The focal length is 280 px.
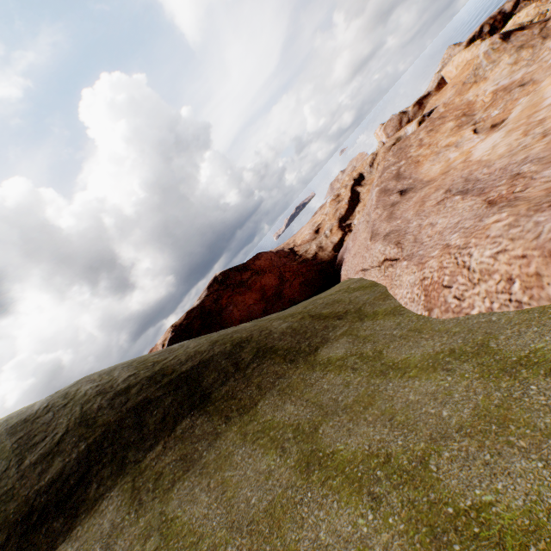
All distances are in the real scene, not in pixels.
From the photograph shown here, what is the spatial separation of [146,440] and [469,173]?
17668 mm

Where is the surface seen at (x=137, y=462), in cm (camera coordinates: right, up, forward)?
(-459, -622, 916)

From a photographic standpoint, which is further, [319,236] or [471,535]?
[319,236]

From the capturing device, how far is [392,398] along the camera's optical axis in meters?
6.52

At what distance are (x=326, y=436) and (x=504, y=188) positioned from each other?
32.7 feet

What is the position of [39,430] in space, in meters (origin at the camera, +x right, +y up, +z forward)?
(-10.32, -6.79, 12.03)

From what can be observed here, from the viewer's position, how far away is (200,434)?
30.1 feet

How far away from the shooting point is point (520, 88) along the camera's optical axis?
1886 centimetres

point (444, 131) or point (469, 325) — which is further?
point (444, 131)

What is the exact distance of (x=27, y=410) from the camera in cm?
1393

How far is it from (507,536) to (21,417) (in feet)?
60.7

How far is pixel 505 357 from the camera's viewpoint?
5.43 m

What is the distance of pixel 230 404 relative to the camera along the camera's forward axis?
9969mm

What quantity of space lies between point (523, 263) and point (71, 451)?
618 inches

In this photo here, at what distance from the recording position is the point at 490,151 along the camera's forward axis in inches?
504

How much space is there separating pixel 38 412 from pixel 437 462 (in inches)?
665

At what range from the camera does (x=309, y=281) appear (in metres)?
30.0

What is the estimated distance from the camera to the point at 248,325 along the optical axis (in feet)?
58.5

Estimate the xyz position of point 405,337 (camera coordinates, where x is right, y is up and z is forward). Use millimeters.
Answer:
(4087, -1929, 8633)

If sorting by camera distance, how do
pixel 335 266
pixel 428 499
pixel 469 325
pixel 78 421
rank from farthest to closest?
pixel 335 266
pixel 78 421
pixel 469 325
pixel 428 499

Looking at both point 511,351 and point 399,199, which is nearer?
point 511,351

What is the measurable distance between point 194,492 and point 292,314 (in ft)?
31.8

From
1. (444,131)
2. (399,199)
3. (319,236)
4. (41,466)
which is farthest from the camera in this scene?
(319,236)
